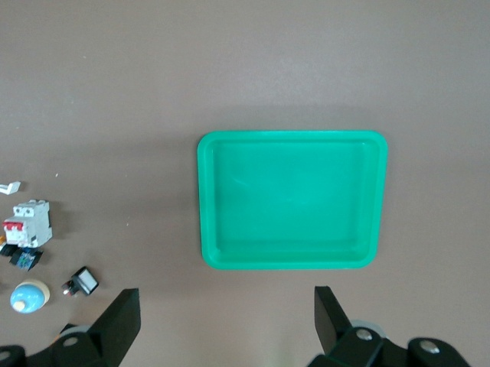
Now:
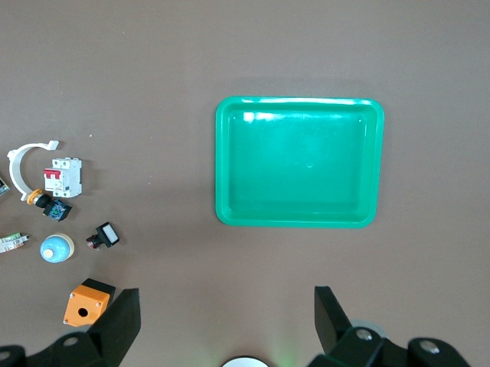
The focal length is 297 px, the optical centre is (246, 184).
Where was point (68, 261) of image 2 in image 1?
[44, 308]
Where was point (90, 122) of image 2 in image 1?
[55, 161]
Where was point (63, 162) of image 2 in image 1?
[27, 209]
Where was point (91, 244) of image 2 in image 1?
[67, 292]
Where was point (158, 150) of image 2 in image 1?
[134, 189]
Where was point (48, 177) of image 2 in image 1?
[9, 229]
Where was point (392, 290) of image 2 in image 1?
[392, 325]
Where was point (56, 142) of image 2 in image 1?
[17, 183]
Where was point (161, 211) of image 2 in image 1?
[142, 254]
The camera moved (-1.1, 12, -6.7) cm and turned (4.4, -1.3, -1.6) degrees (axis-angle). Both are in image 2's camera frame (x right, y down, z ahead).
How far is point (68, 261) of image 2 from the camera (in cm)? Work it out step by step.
Match in image 1: (44, 308)
Lens distortion: small
With the camera's turn undone = (44, 308) rotated by (-4.4, 1.3, 1.6) degrees = (43, 328)
Shift in y = 328 − 261 = 67 px
Pixels from centre = 328 − 184 = 144 px
Depth = (focal length × move down − pixels from centre × move ahead) ÷ shift = (297 × 12 − 144 × (-6.7)) ÷ 67 = (3564 − (-964.8)) ÷ 67 = 4528.8 ÷ 67 = 67.6 cm
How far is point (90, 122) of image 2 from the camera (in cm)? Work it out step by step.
Match in image 1: (55, 161)
Lens distortion: small
With the camera's turn undone = (55, 161) rotated by (-4.4, 1.3, 1.6) degrees = (65, 179)
Shift in y = 179 − 122 = 57 px
Pixels from centre = 179 − 184 = -5 px
Depth = (focal length × move down − pixels from centre × move ahead) ÷ shift = (297 × 12 − (-5) × (-6.7)) ÷ 57 = (3564 − 33.5) ÷ 57 = 3530.5 ÷ 57 = 61.9 cm
